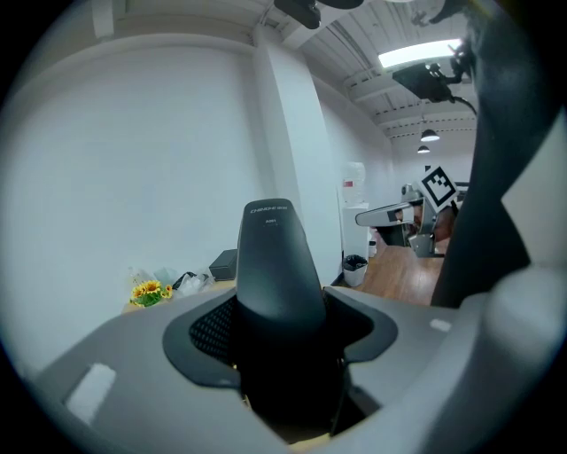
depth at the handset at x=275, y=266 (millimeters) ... 100
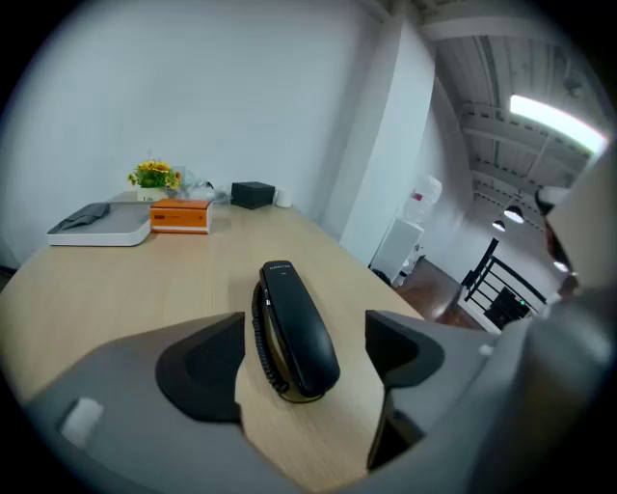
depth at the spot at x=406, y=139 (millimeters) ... 731
